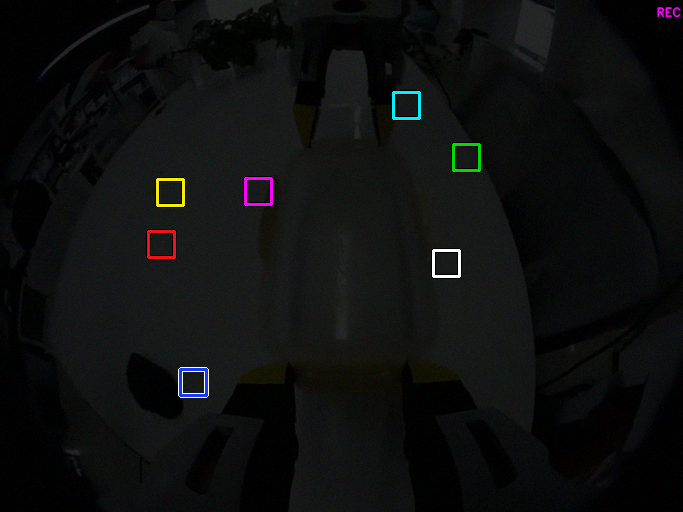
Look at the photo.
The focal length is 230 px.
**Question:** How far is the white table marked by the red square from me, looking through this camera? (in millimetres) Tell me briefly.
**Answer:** Maybe 249mm.

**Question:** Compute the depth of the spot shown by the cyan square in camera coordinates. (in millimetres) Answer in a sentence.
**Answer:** The camera is 359mm from the spot shown by the cyan square.

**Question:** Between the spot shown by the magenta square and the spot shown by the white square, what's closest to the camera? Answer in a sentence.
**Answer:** The spot shown by the white square is in front.

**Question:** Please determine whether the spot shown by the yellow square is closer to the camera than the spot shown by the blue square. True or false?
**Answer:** False

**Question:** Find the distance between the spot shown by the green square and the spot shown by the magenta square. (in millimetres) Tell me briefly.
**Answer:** Roughly 307mm in a straight line.

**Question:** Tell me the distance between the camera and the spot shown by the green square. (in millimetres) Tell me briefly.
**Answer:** 286mm.

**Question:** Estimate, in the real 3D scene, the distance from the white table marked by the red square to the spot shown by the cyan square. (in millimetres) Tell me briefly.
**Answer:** Estimated: 489mm.

